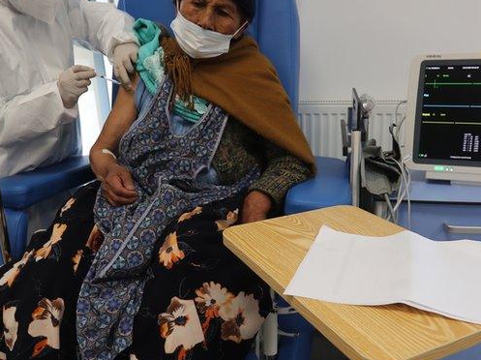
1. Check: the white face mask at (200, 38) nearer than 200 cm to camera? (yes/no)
yes
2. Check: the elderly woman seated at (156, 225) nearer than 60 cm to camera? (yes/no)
no
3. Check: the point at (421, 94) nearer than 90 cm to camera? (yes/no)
no
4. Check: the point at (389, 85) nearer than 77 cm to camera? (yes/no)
no
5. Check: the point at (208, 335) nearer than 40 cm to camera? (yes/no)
no
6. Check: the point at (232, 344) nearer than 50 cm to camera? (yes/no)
no
